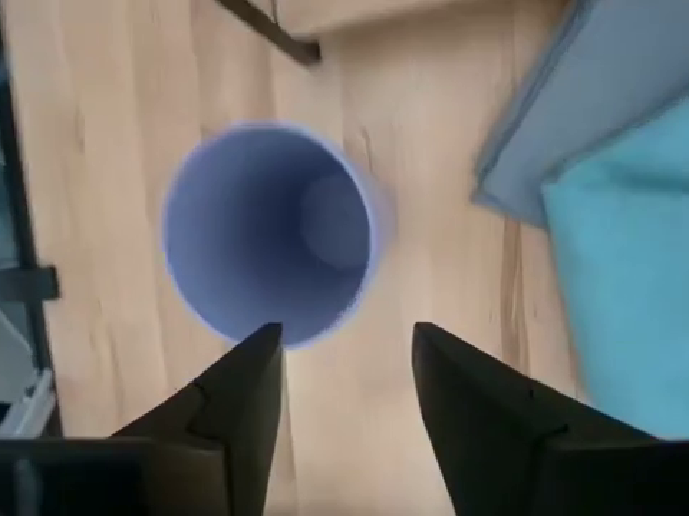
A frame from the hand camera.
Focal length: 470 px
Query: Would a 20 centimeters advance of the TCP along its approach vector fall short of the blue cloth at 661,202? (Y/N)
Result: N
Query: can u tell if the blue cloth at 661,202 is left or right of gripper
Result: right
